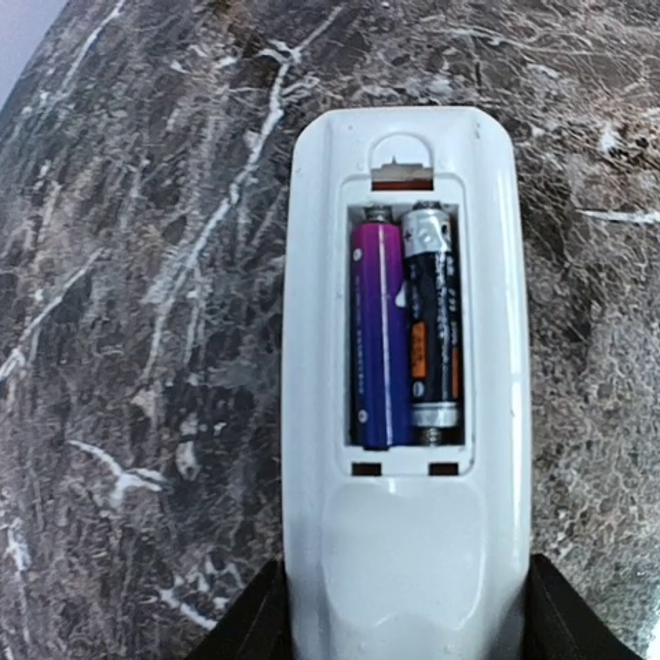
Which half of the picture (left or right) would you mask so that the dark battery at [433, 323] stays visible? Left.
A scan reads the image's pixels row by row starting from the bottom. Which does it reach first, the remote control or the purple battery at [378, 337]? The remote control.
